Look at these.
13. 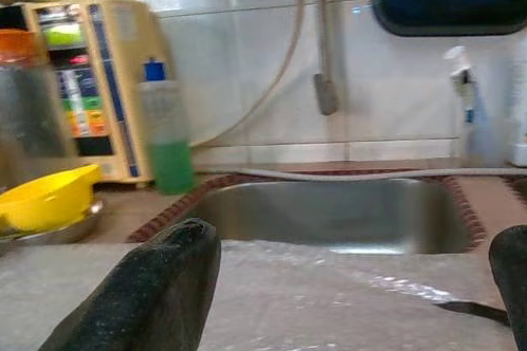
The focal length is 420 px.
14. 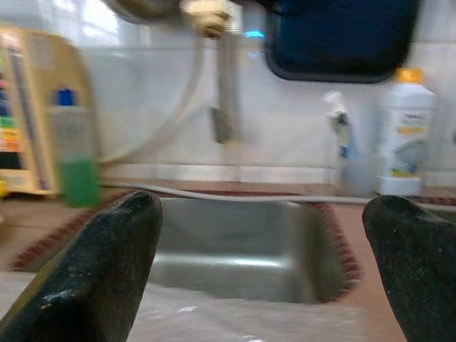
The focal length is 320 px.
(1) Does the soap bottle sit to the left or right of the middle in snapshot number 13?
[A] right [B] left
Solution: [B] left
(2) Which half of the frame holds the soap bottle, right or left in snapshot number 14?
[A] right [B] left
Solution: [B] left
